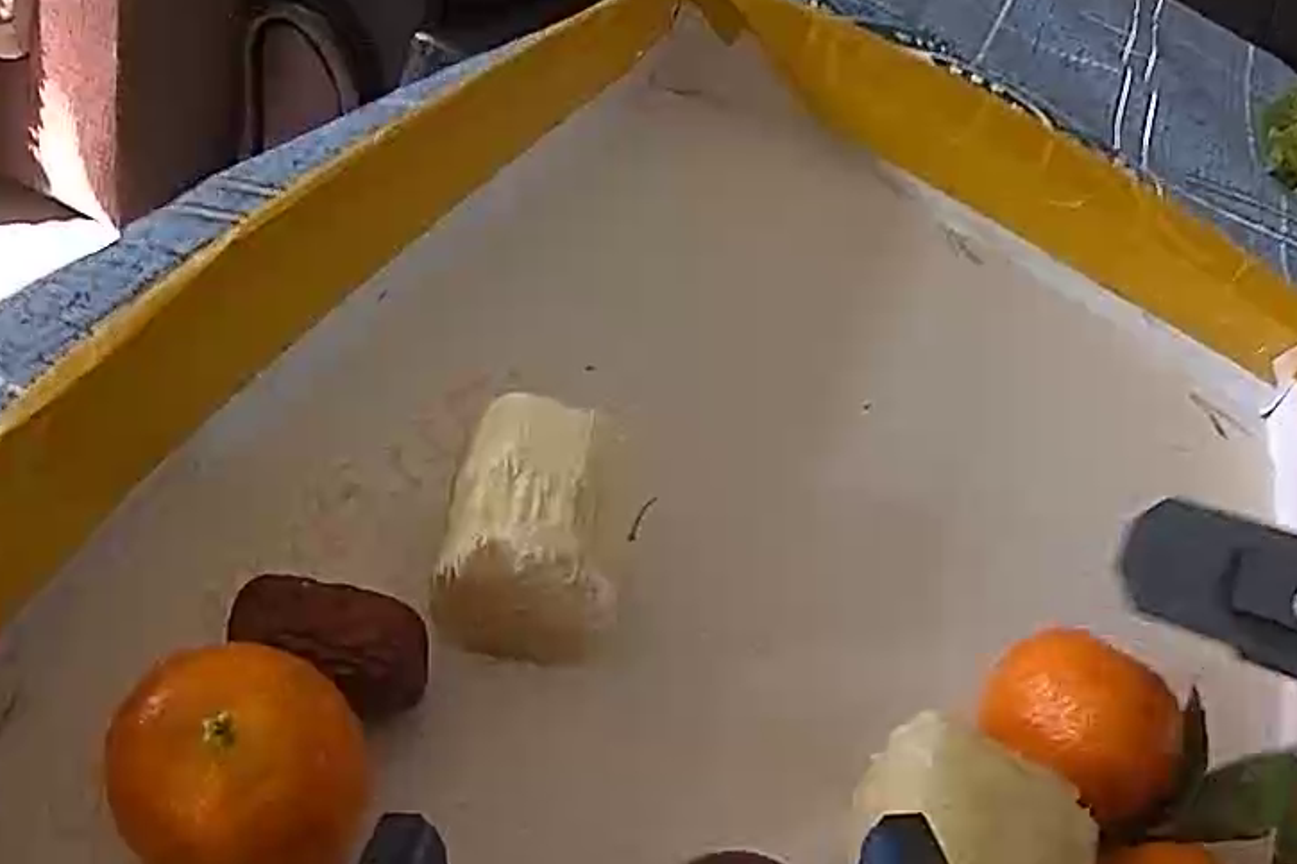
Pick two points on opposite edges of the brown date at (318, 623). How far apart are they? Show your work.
True size ≈ 3.1 cm
Edge pixels: (247, 581), (425, 686)
Apparent size = sqrt((425 - 247)^2 + (686 - 581)^2) = 207 px
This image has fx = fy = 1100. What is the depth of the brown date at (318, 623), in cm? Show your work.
Depth = focal length * true size / apparent size = 1100 * 3.1 / 207 = 16.5 cm
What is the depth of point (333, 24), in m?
1.14
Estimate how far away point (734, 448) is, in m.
0.22
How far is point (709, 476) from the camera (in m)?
0.21
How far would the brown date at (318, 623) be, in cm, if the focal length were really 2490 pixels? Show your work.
Depth = focal length * true size / apparent size = 2490 * 3.1 / 207 = 37.3 cm
